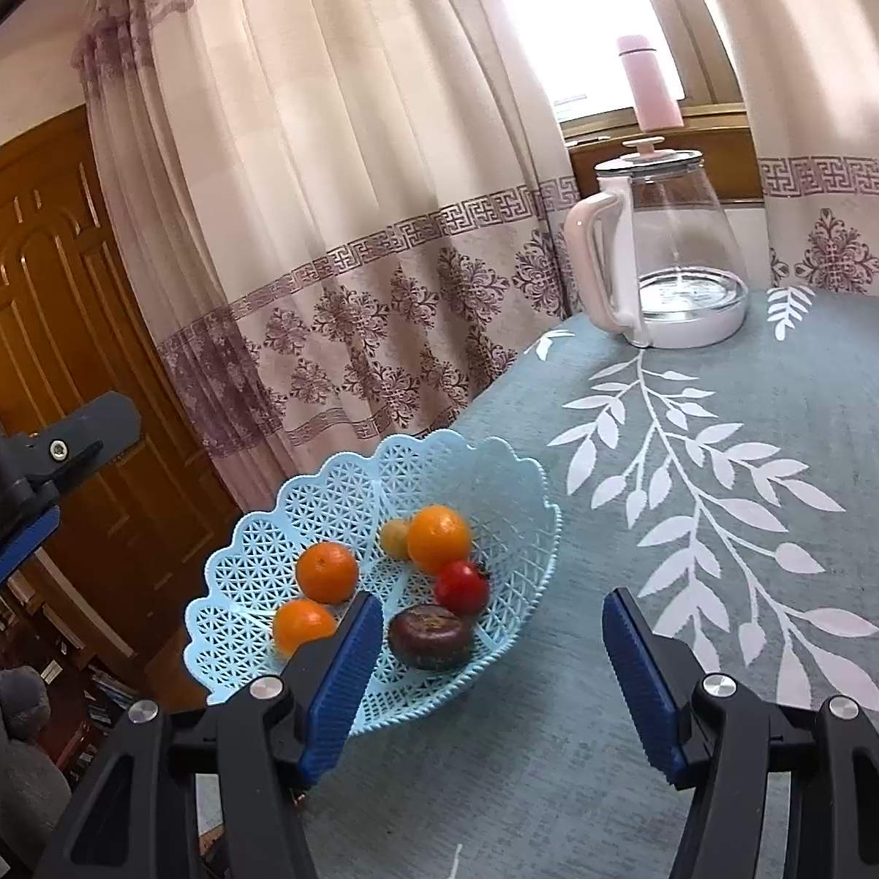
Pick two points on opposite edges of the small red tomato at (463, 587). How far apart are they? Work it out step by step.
True span ≈ 2.8 cm
Endpoints: (436, 581), (488, 594)
Span in the image = √((488 − 436)² + (594 − 581)²) = 54 px
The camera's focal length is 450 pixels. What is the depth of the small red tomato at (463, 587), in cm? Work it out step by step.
Distance = focal length × true span ÷ span in the image = 450 × 2.8 ÷ 54 = 23.3 cm
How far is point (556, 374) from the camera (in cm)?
41.2
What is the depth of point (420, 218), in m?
0.64
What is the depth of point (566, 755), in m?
0.16
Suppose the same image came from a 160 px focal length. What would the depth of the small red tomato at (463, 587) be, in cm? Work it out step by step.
Distance = focal length × true span ÷ span in the image = 160 × 2.8 ÷ 54 = 8.3 cm
